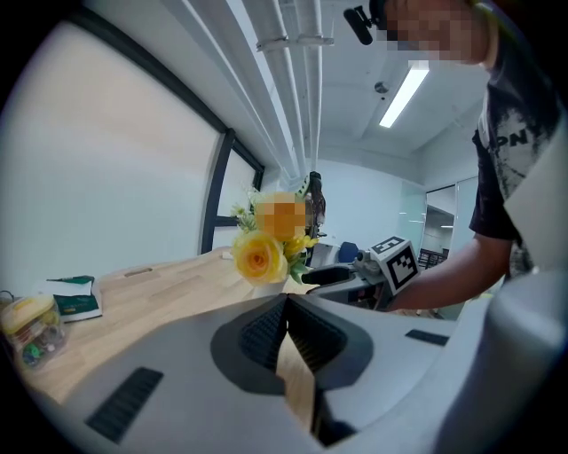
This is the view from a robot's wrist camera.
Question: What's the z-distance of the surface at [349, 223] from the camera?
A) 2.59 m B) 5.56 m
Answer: A

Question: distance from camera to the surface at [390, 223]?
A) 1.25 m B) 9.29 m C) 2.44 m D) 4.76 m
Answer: C

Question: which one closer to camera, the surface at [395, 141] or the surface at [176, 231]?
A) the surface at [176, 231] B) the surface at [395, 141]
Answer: A

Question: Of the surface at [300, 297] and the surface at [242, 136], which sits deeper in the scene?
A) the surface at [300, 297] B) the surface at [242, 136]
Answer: B

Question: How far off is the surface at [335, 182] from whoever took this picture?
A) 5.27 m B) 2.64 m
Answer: B

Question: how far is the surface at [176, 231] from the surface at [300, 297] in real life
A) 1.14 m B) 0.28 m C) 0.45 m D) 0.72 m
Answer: A

